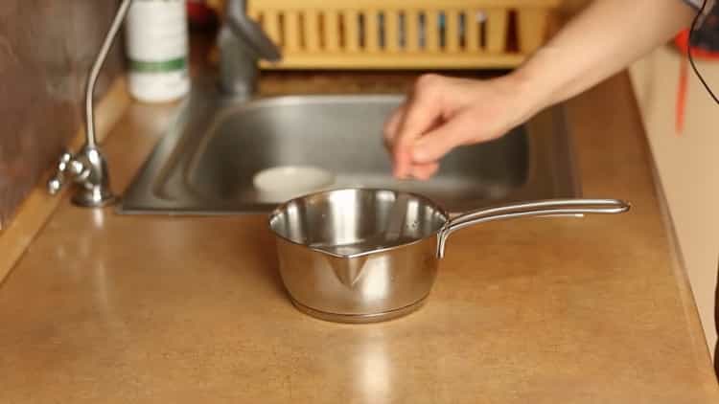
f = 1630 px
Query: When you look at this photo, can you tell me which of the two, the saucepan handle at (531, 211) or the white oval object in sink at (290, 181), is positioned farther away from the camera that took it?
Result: The white oval object in sink
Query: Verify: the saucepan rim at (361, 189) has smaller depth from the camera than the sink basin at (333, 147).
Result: Yes
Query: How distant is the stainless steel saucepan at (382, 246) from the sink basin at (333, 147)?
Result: 0.52 m
